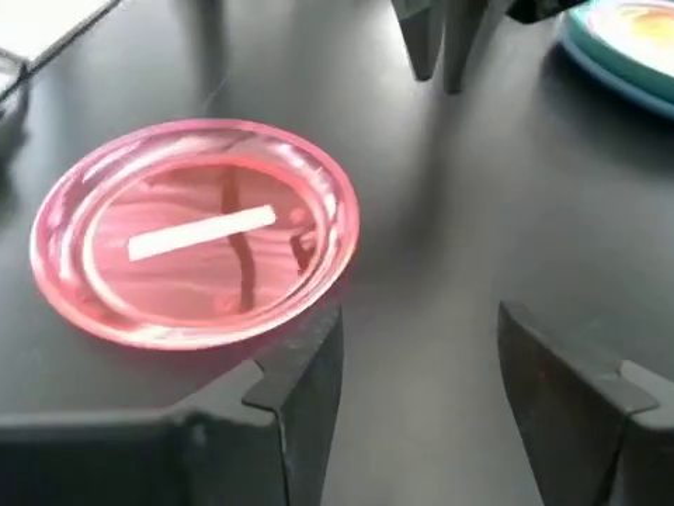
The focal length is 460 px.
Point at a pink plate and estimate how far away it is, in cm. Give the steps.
Location: (194, 236)
Endpoints: (31, 234), (358, 234)
Size in the image = 358 - 31 = 327 px
Real size: about 16.2 cm
Depth = focal length * real size / size in the image = 460 * 16.2 / 327 = 22.8 cm
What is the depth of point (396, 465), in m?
0.18
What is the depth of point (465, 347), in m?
0.22
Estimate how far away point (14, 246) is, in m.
0.23
